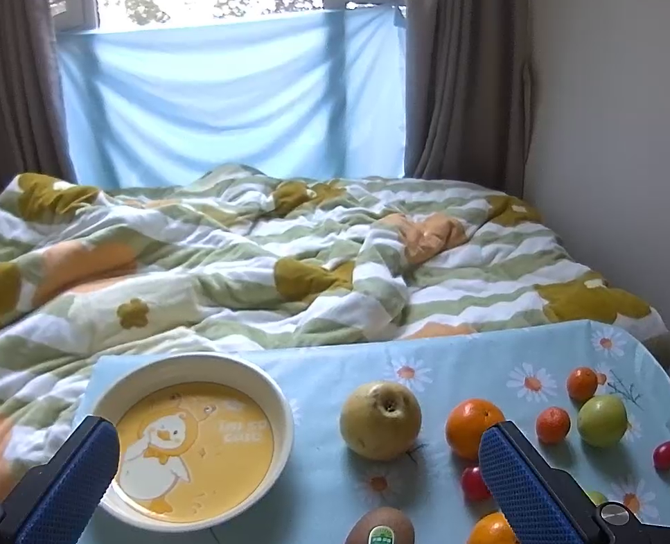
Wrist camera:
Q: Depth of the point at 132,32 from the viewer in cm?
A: 125.3 cm.
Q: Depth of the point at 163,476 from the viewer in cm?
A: 32.1 cm.
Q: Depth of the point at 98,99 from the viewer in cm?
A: 134.5 cm.
